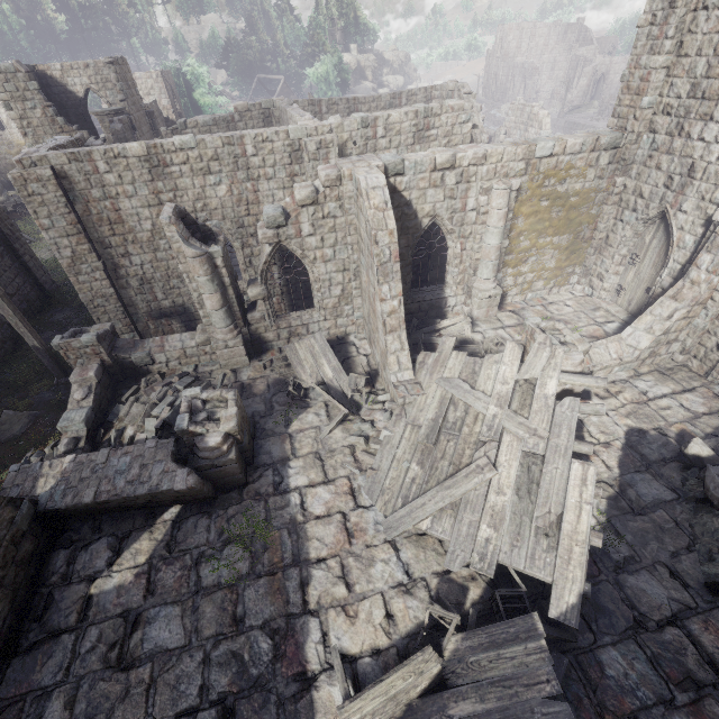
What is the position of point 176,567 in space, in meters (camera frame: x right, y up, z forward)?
(-4.15, -4.73, 8.16)

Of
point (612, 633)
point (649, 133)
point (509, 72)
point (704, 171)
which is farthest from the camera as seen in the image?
point (509, 72)

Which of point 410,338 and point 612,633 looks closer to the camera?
point 612,633

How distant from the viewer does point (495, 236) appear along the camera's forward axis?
12719 millimetres

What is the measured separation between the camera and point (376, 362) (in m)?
12.7

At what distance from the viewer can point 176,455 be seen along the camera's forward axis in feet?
32.0

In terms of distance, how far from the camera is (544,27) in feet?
238

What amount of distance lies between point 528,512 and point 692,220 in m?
10.6

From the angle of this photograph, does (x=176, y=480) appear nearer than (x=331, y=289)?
Yes

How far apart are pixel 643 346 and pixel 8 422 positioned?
2143 cm

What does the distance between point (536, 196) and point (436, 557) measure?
39.7 ft

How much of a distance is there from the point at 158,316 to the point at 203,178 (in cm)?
631

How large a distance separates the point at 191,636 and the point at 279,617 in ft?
5.70

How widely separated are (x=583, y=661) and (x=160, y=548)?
906 cm

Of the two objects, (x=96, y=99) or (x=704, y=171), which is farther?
(x=96, y=99)

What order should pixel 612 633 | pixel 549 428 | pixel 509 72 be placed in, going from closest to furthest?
pixel 612 633 < pixel 549 428 < pixel 509 72

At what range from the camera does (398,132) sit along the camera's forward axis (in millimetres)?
14102

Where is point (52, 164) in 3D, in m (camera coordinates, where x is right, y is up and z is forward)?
(-10.21, 6.48, 11.95)

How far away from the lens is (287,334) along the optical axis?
13859 mm

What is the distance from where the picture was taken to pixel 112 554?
851 cm

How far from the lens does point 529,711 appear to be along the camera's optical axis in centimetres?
543

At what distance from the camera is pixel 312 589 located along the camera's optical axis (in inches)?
301

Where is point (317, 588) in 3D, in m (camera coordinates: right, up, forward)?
(-0.90, -4.87, 7.66)
